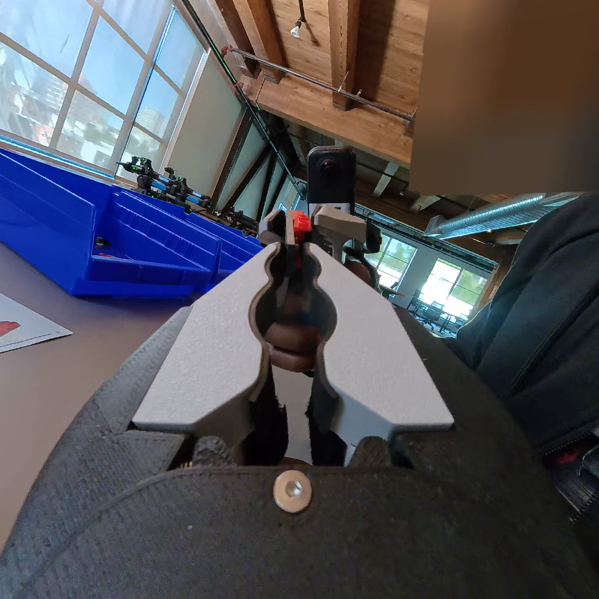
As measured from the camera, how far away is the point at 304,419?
320 mm

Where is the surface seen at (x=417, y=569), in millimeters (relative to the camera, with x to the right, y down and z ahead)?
(16, 36, 46)

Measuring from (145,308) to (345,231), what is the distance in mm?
314

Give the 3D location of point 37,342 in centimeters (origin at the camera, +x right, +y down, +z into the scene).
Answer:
(-20.7, 3.3, 24.6)

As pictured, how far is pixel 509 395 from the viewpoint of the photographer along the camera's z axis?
23.0cm

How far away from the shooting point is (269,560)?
46 mm

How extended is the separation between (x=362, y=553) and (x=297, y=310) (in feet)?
0.62

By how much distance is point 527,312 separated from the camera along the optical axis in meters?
0.25

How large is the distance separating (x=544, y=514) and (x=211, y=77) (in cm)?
547.0

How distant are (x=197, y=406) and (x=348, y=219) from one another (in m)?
0.14

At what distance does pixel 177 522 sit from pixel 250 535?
0.037 ft

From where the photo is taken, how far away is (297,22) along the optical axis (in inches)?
136.39

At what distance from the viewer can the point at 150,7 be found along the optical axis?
2991 millimetres

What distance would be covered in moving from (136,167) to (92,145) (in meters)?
1.47

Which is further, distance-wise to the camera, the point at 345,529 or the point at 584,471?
the point at 584,471

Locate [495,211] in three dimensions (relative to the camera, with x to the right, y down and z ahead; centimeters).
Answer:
(281.8, -129.1, 456.4)

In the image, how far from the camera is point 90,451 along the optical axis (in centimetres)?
6.0

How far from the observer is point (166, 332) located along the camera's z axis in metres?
0.09

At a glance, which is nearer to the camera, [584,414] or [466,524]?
[466,524]

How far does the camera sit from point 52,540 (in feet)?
0.17
